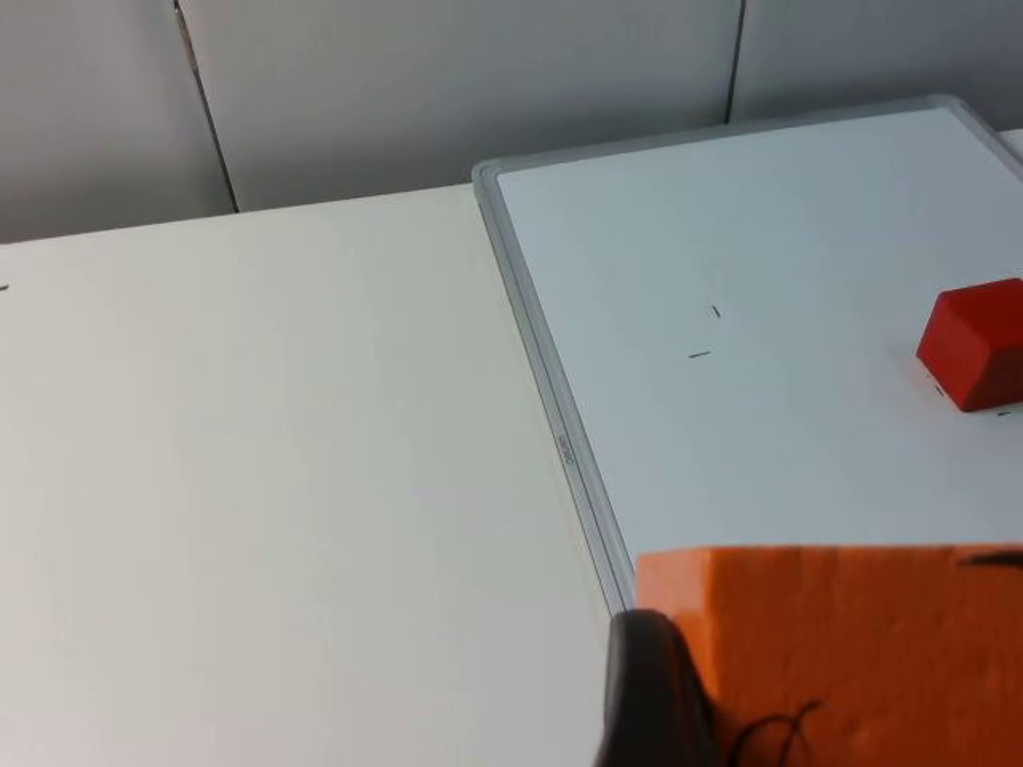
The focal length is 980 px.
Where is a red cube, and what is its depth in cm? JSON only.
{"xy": [971, 347], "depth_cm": 52.7}
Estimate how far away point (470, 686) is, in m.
0.453
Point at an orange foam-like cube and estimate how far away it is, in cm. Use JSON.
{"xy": [839, 655], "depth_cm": 10.4}
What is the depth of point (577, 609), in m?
0.479
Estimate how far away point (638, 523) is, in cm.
50.7
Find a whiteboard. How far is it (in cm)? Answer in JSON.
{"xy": [723, 294], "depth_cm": 62.8}
